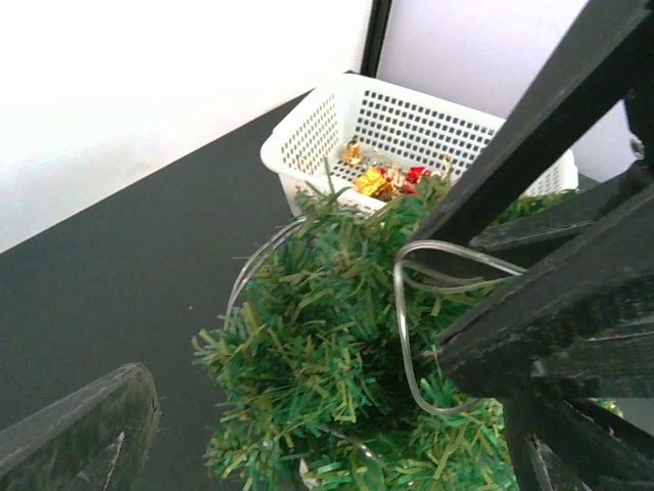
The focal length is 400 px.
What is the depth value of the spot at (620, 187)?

9.9 cm

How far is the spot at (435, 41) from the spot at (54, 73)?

65.3 cm

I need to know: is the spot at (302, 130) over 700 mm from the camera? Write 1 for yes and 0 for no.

0

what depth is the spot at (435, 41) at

77.4 cm

